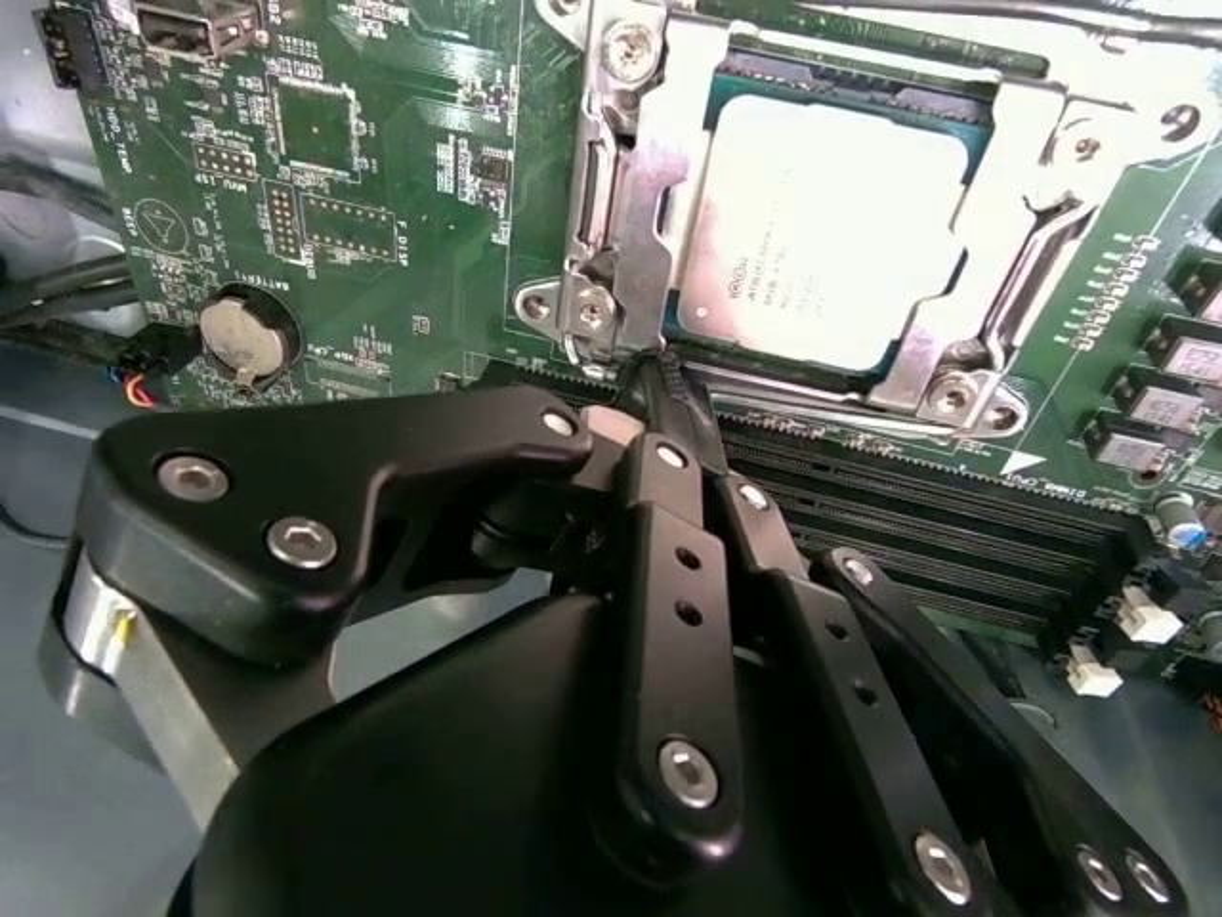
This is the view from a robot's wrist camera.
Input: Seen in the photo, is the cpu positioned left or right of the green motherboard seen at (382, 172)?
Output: right
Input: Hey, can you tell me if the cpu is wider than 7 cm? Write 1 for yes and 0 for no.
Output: 0
